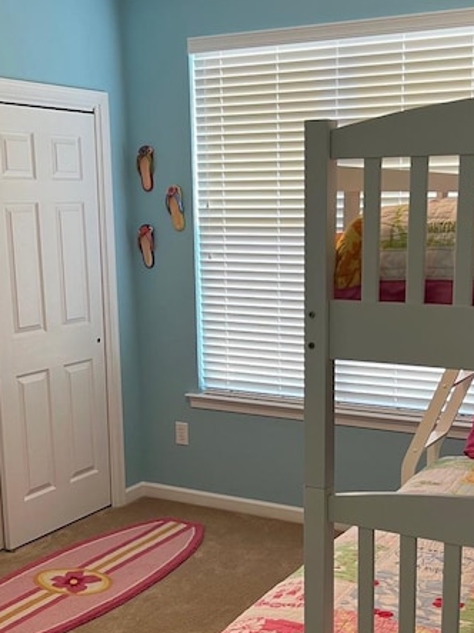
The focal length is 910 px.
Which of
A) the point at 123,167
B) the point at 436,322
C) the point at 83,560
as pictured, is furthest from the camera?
the point at 123,167

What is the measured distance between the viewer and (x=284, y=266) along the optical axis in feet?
13.6

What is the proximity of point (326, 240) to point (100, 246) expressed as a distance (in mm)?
2754

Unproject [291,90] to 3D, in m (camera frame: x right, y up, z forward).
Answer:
(0.24, 0.97, 4.03)

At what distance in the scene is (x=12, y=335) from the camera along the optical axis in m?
3.91

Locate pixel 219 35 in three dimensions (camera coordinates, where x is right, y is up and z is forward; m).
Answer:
(-0.08, 1.23, 4.13)

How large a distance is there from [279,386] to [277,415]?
135 millimetres

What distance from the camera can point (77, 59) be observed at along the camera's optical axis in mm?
4168

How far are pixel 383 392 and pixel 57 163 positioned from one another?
5.74 ft

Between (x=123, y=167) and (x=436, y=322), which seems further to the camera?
(x=123, y=167)

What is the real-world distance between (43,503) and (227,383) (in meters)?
1.03

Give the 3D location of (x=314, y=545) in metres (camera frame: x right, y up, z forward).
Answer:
(0.16, -0.46, 1.78)

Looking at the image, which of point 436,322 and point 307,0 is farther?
point 307,0

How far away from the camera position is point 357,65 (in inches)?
151

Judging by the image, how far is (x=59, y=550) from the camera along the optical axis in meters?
3.89

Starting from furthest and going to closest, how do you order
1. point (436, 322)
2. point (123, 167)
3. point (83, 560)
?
point (123, 167)
point (83, 560)
point (436, 322)

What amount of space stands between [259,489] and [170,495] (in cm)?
52

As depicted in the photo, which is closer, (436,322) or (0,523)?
(436,322)

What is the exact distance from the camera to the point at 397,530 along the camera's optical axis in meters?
1.72

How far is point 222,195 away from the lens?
168 inches

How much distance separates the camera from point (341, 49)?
3875 mm

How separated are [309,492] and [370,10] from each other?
8.38ft

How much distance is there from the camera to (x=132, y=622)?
3216 millimetres
